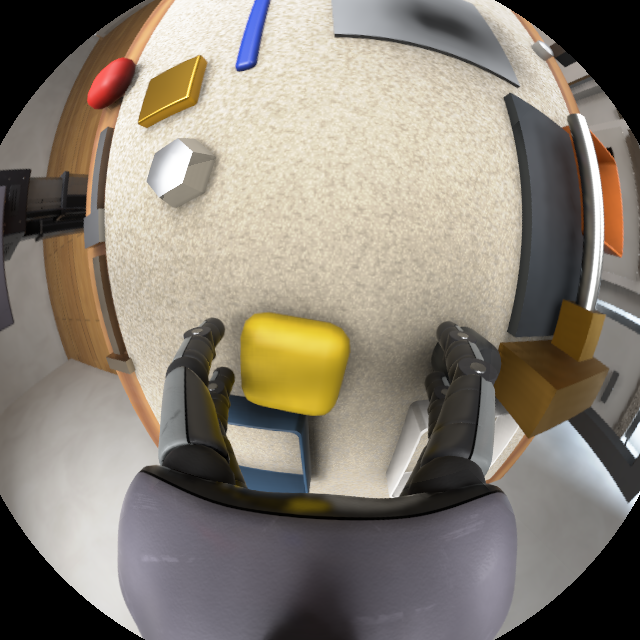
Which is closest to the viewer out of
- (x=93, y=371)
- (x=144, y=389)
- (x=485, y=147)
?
(x=485, y=147)

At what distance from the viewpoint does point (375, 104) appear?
0.09 meters

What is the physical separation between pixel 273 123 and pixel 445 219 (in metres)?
0.13

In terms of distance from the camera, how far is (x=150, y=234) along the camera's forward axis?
0.13 m

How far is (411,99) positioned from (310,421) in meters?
0.28

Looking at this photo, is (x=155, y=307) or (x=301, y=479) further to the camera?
(x=301, y=479)

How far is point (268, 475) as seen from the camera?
21.7 cm

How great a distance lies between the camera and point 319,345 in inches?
5.05

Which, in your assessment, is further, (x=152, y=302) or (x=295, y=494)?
(x=152, y=302)

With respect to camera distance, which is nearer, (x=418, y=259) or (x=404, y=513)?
(x=404, y=513)

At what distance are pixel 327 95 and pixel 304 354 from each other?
0.18 meters

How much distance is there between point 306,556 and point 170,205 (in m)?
0.19

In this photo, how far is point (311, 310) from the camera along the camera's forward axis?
0.15 metres

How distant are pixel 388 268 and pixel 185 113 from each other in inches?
8.15

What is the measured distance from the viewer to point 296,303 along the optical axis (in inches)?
5.80

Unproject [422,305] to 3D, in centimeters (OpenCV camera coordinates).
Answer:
(7.1, -1.0, 14.2)

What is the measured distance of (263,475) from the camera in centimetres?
21.6

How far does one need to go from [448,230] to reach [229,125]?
0.17 meters

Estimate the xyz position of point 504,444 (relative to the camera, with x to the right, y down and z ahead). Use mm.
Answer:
(204, 138, 154)

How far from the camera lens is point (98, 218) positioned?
0.12 meters

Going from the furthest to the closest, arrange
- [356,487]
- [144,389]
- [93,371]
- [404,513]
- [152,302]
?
[93,371], [356,487], [144,389], [152,302], [404,513]

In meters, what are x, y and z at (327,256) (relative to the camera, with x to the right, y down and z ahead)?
(0.005, -0.040, 0.135)

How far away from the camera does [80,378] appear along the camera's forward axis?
118.7 cm
